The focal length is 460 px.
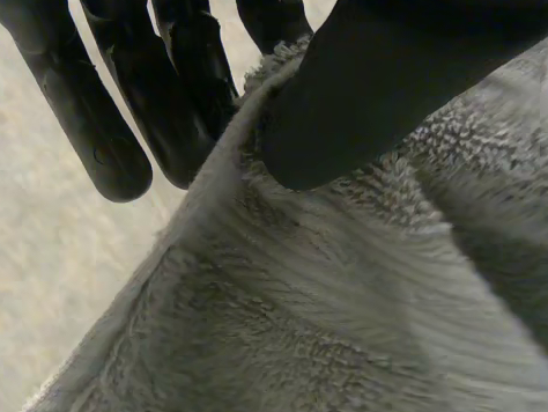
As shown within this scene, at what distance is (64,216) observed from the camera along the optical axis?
28.10 inches

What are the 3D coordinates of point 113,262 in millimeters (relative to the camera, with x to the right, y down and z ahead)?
(-272, 95, 758)

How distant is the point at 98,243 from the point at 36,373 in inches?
8.88

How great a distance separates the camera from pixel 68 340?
72.9 cm

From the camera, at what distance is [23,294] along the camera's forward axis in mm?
690

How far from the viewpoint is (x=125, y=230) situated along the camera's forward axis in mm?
765

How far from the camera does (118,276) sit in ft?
2.507

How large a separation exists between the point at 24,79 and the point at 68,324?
0.398 m

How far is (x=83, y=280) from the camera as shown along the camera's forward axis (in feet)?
2.410

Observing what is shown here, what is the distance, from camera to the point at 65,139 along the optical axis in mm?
708

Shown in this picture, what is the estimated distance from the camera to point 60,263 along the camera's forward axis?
71.5cm

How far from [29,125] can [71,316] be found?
1.033ft

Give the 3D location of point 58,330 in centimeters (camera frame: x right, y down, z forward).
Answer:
(-35.1, 20.2, 71.9)

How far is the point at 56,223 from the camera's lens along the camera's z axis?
708mm

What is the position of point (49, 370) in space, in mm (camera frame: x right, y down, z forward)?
(-364, 267, 717)
